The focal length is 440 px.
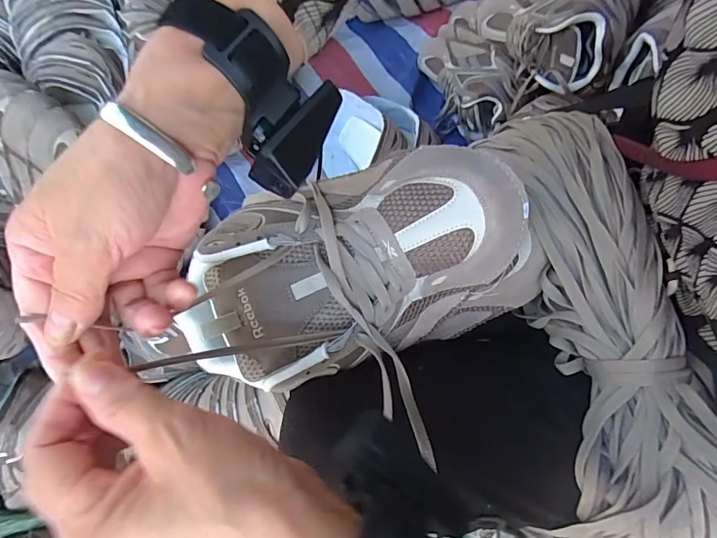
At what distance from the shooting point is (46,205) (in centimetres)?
18.8

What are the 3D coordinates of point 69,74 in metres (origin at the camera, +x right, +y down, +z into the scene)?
(-0.498, -0.335, 0.763)

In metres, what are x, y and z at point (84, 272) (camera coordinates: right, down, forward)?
(-0.121, 0.001, 0.196)

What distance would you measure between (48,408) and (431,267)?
21.7 centimetres

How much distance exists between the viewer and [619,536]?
284mm

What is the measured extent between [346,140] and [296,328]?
0.666 metres

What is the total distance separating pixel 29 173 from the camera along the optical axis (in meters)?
0.676

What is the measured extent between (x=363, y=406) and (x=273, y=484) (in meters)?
0.137

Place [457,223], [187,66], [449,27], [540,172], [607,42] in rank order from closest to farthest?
[187,66] < [457,223] < [540,172] < [607,42] < [449,27]

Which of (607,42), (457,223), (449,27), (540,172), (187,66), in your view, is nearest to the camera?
(187,66)

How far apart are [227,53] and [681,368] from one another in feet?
1.011

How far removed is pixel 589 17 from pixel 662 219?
446 mm

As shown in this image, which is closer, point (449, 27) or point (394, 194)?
point (394, 194)

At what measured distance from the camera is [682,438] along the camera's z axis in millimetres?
254

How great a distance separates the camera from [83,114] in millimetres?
839

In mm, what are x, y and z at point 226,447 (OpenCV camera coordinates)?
(-51, 69, 171)

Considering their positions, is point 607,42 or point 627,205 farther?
point 607,42

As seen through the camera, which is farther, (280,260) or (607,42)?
(607,42)

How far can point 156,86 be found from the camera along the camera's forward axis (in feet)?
0.636

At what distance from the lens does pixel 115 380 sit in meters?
0.189

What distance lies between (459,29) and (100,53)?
0.654 m

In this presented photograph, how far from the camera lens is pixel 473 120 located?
0.815m

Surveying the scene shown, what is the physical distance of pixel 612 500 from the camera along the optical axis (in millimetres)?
274
